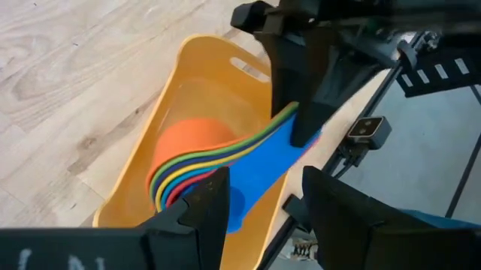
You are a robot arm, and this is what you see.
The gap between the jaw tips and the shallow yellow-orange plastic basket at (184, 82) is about 209 mm.
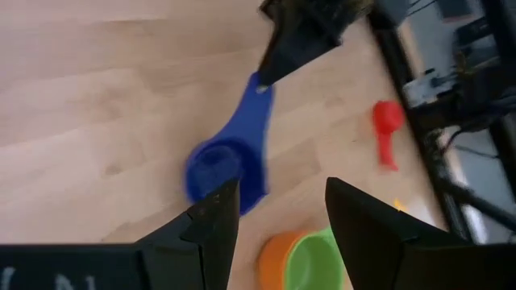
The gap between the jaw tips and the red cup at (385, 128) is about 418 mm.
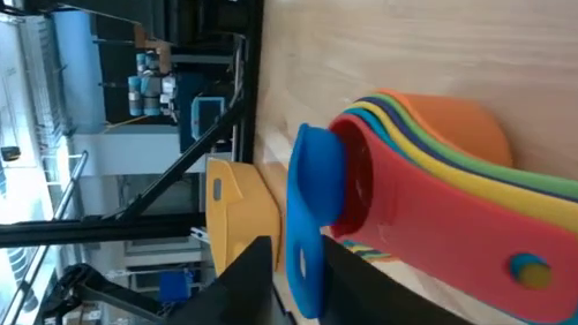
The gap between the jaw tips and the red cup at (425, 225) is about 56 mm.
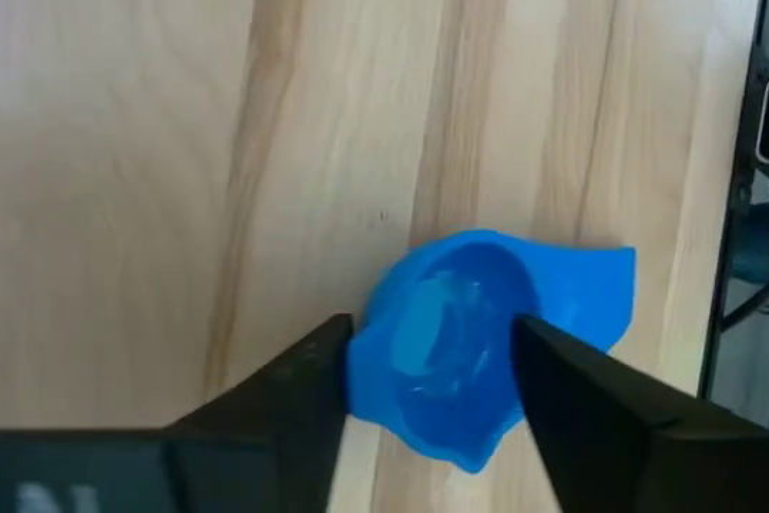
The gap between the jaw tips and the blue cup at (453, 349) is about 10 mm.
